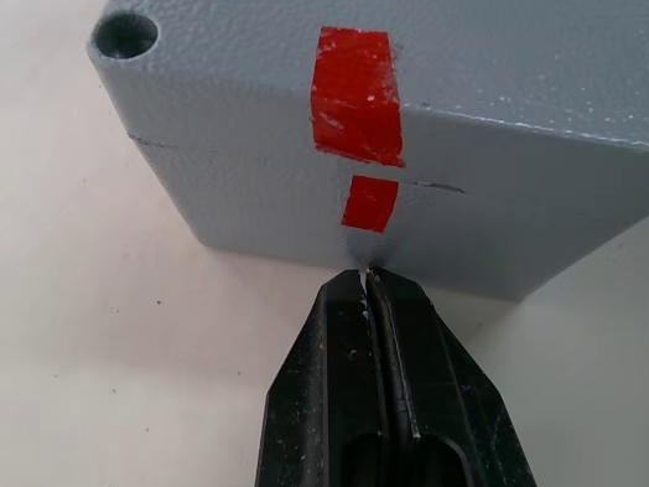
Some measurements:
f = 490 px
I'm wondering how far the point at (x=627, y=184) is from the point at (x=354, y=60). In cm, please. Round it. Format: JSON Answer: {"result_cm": 4}
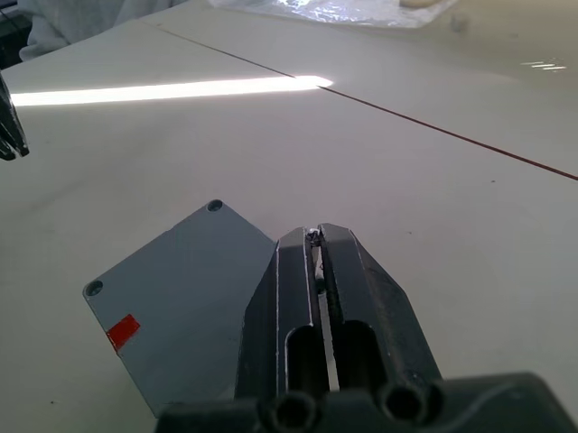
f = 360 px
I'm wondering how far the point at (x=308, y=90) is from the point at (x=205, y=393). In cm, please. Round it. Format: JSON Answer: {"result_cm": 29}
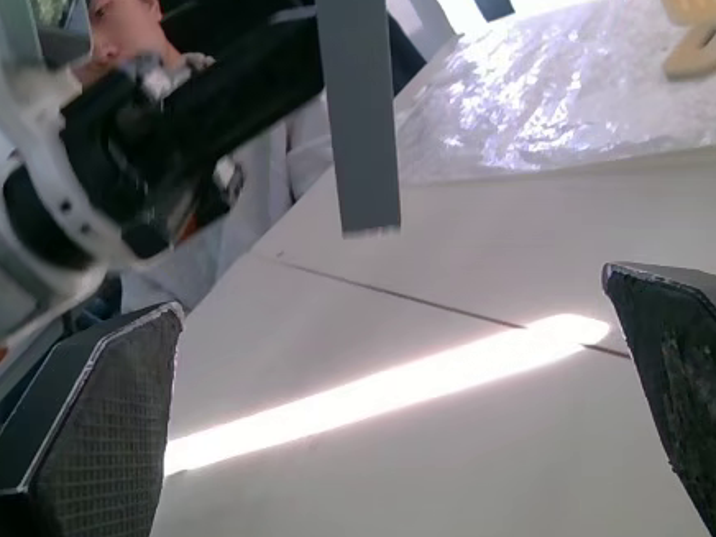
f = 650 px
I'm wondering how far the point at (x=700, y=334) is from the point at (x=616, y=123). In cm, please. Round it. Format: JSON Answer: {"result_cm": 45}
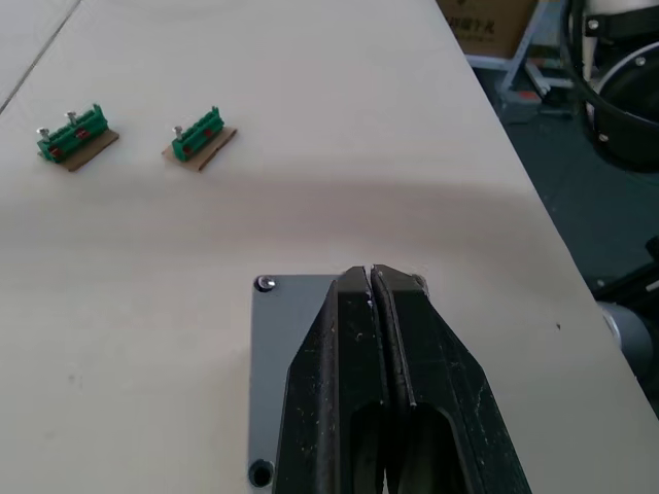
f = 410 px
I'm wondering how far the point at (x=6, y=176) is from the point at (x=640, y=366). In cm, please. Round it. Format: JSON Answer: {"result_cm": 50}
